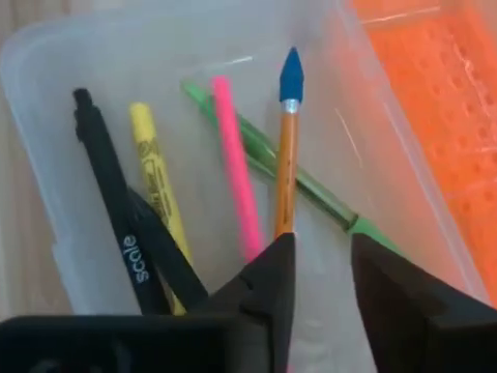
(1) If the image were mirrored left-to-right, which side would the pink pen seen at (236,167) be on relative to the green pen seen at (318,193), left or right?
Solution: right
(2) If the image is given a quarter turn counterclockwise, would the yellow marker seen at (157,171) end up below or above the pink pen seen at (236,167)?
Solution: below
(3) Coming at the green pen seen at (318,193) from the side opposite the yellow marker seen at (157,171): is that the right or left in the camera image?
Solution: right
